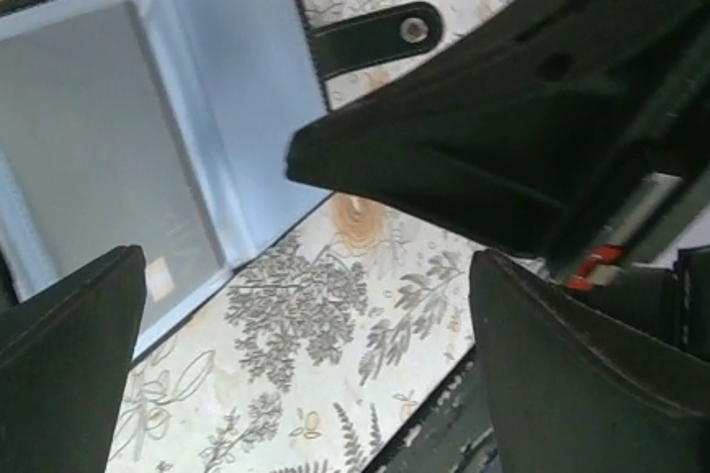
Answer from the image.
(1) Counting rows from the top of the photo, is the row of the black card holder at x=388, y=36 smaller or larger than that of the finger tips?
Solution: Smaller
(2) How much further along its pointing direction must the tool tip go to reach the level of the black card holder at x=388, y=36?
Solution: Roughly 5.4 inches
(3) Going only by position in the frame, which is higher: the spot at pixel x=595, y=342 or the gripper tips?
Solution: The gripper tips
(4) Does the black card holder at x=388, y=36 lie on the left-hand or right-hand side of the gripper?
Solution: Right
